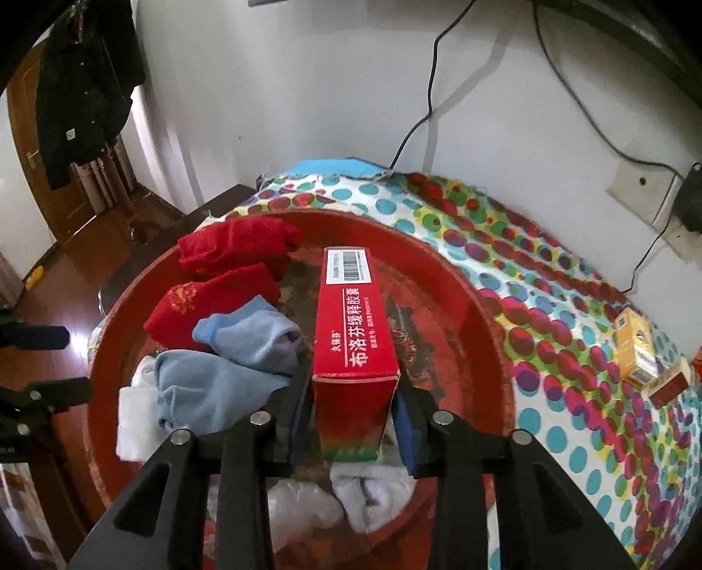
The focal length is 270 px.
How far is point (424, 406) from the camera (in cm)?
8.3
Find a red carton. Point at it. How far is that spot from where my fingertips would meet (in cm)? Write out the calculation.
Where the fingertips would meet: pixel (352, 371), depth: about 12.9 cm
Red carton: pixel (354, 365), depth: about 8.9 cm
Forward = object depth - fingertip depth = 8.9 - 12.9 = -4.0 cm
Right of the fingertips: about 0.0 cm
Down from the fingertips: about -1.4 cm
Total distance = sqrt(forward^2 + right^2 + down^2) = sqrt((-4.0)^2 + 0.0^2 + (-1.4)^2) = 4.2 cm
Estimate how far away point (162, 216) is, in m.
1.33
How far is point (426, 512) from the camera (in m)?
0.13
